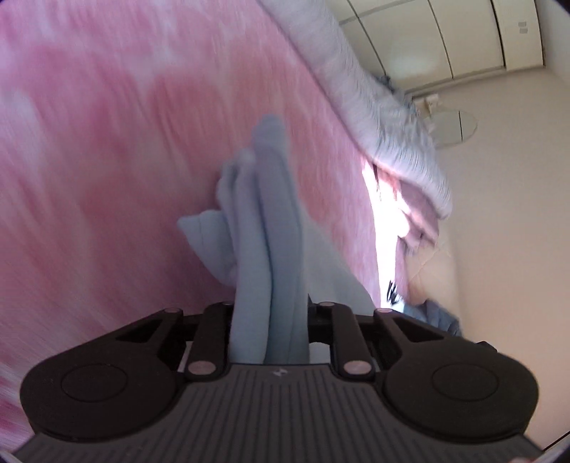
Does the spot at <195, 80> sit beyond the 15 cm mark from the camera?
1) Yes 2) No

1

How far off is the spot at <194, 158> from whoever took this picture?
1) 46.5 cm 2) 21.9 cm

2

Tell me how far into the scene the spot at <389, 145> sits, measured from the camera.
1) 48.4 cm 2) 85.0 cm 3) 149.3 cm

2

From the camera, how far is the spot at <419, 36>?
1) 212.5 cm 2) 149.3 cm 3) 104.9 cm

2

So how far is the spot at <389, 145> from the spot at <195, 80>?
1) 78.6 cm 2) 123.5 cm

1

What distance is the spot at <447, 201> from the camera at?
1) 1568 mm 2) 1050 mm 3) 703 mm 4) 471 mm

2

